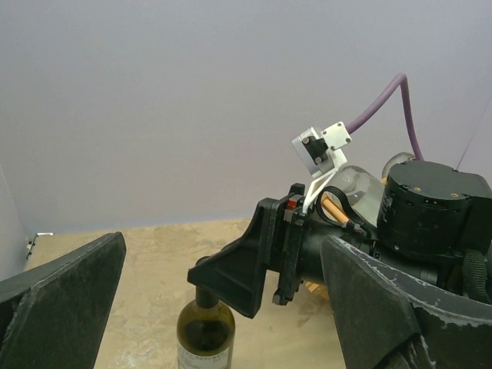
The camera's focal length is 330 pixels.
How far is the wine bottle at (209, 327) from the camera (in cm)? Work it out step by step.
Actual span ≈ 7.0 cm
Opposite edges: (177, 327), (234, 327)
Span in the image = 234 - 177 = 57 px
Distance from the camera = focal length * actual span / span in the image = 330 * 7.0 / 57 = 40.5 cm
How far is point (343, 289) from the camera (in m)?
0.12
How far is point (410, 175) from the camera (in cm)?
23.2
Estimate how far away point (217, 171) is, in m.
0.81
